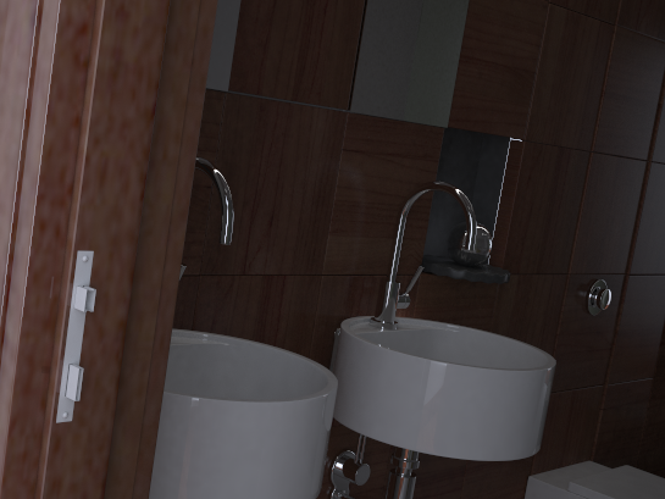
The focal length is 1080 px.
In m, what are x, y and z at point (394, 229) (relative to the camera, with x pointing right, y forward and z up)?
(0.12, 2.17, 0.04)

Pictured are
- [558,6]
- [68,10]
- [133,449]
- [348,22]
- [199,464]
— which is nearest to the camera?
[68,10]

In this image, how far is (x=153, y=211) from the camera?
90cm

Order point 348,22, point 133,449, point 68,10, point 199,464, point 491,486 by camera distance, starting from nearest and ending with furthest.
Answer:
point 68,10 < point 133,449 < point 199,464 < point 348,22 < point 491,486

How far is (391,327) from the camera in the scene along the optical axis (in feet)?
7.13

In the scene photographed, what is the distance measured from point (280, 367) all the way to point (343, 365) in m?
0.27

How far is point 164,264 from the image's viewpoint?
36.5 inches

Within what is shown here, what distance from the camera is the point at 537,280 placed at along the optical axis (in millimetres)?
2704

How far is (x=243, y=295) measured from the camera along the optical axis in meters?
1.95

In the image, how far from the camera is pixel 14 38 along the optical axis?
0.81 meters

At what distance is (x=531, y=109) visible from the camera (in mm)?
2532

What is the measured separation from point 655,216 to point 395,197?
117 centimetres

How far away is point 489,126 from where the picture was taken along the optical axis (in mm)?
2423

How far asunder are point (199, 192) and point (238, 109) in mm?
160

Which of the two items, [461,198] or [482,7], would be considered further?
[482,7]

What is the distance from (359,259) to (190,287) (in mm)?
441

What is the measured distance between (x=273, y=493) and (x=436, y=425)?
494 mm

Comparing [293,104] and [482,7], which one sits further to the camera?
[482,7]

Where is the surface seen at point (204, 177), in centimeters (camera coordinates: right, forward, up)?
(-22, 183, 12)

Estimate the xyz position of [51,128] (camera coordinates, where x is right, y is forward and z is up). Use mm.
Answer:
(-207, 792, 89)

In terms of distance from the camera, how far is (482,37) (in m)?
2.34

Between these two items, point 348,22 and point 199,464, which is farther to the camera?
point 348,22

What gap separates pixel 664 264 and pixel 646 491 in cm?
71
